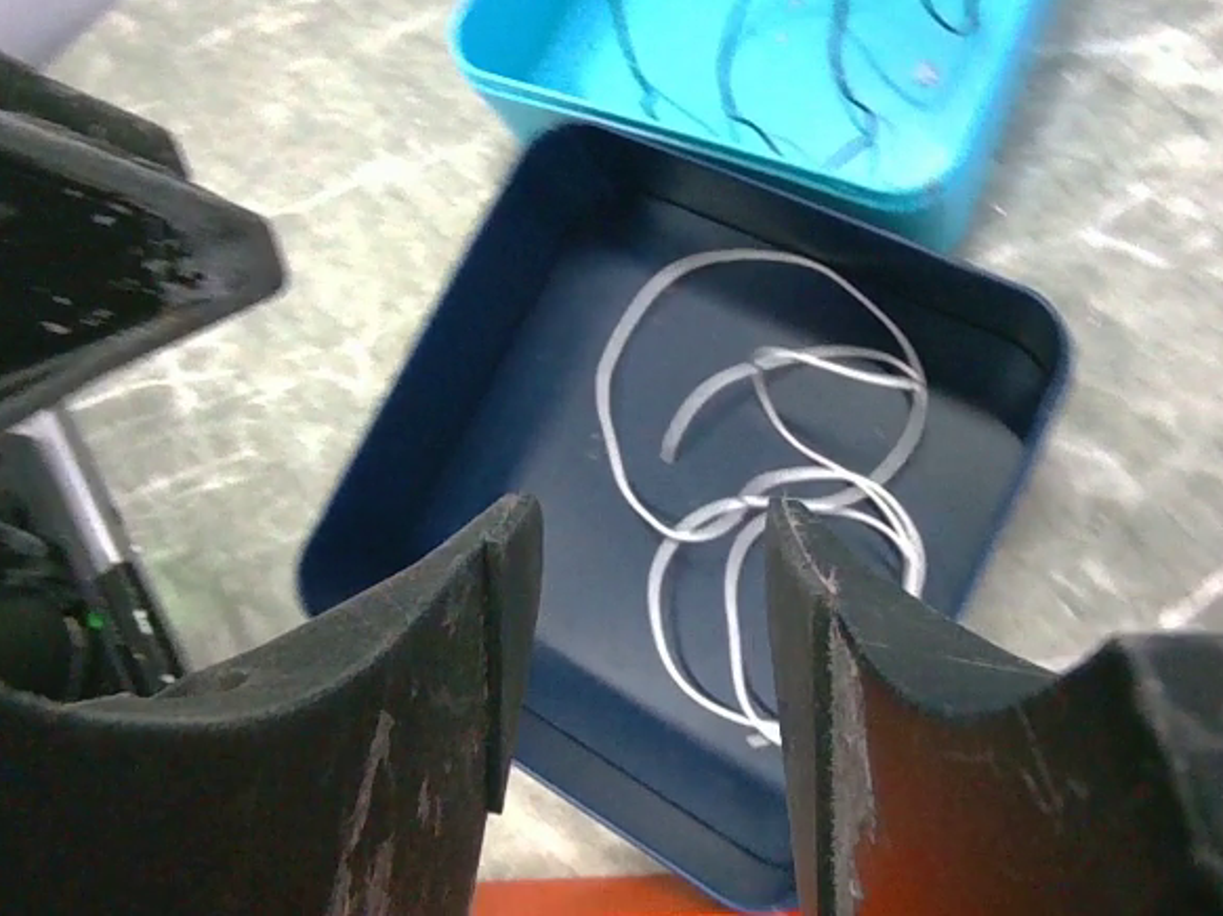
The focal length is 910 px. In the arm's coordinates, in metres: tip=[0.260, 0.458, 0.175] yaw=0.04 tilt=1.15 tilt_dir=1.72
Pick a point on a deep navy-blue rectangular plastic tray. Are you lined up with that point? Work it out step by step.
Deep navy-blue rectangular plastic tray: at (612, 206)
Spot straight below the gripper: (790, 590)
Gap right in the picture ~ -0.063 m
Gap up in the picture ~ 0.145 m
Picture right, in the arm's axes = (cos(yaw), sin(yaw)) = (cos(0.04), sin(0.04)) = (0.999, 0.040)
Picture up, in the arm's axes = (-sin(yaw), cos(yaw)) = (-0.040, 0.999)
Move = gap right * picture right + gap up * picture up = -0.063 * (0.999, 0.040) + 0.145 * (-0.040, 0.999) = (-0.069, 0.142) m
New position = tip + move = (0.260, 0.458) + (-0.069, 0.142) = (0.191, 0.600) m
Length of the move = sqrt((-0.069)**2 + 0.142**2) = 0.158 m
Lined up (within 0.02 m)? 0.158 >= 0.02, so no
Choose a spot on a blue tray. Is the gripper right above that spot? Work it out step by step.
Blue tray: at (711, 38)
Spot straight below the gripper: (790, 590)
Gap right in the picture ~ -0.024 m
Gap up in the picture ~ 0.211 m
Picture right, in the arm's axes = (cos(yaw), sin(yaw)) = (cos(0.04), sin(0.04)) = (0.999, 0.040)
Picture up, in the arm's axes = (-sin(yaw), cos(yaw)) = (-0.040, 0.999)
Move = gap right * picture right + gap up * picture up = -0.024 * (0.999, 0.040) + 0.211 * (-0.040, 0.999) = (-0.032, 0.210) m
New position = tip + move = (0.260, 0.458) + (-0.032, 0.210) = (0.228, 0.668) m
Length of the move = sqrt((-0.032)**2 + 0.210**2) = 0.212 m
Lined up (within 0.02 m)? 0.212 >= 0.02, so no
